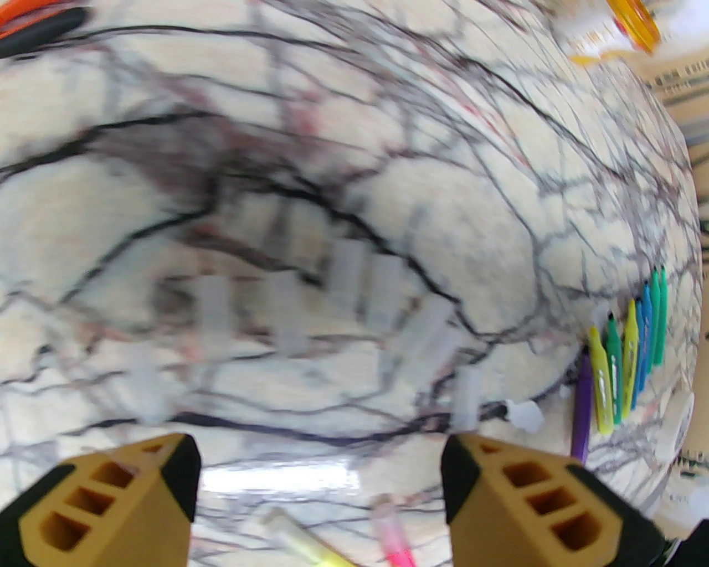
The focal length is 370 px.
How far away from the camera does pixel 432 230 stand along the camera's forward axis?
189mm

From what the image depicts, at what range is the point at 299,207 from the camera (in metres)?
0.169

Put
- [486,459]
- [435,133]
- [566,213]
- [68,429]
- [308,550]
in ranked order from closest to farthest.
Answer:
[486,459] → [68,429] → [308,550] → [435,133] → [566,213]

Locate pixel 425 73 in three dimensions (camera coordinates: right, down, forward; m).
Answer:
(0.063, -0.120, 0.194)

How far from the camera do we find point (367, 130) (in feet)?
0.592

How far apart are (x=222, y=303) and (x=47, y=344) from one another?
0.298ft

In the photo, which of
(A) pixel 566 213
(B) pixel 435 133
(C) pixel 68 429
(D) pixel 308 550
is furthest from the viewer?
(A) pixel 566 213

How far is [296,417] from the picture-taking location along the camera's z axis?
165 millimetres

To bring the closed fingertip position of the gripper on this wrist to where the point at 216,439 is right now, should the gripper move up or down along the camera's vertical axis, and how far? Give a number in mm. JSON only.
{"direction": "down", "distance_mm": 32}

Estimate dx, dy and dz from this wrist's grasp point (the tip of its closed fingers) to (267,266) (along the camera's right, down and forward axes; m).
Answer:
(-0.019, -0.048, 0.072)

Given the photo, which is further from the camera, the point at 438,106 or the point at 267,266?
the point at 438,106

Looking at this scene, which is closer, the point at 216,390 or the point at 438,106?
the point at 216,390

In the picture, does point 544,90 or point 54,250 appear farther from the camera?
point 544,90

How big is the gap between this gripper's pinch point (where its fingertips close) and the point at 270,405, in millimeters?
74

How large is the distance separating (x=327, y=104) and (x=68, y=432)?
0.210 metres

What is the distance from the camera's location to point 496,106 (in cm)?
20.9

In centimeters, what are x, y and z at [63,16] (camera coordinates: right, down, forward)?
(-14.2, -14.0, 12.0)

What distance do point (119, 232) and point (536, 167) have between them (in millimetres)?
255

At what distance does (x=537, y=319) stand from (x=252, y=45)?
237mm

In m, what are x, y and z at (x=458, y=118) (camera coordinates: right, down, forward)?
(0.082, -0.093, 0.198)

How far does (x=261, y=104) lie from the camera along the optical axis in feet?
0.543

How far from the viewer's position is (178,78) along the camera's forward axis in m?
0.154

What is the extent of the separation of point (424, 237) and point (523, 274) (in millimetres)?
79

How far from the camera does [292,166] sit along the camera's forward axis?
169mm

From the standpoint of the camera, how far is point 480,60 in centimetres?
20.9

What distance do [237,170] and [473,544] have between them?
166 mm

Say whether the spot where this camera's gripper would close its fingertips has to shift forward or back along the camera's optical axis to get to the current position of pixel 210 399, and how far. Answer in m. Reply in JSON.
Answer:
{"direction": "forward", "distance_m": 0.063}
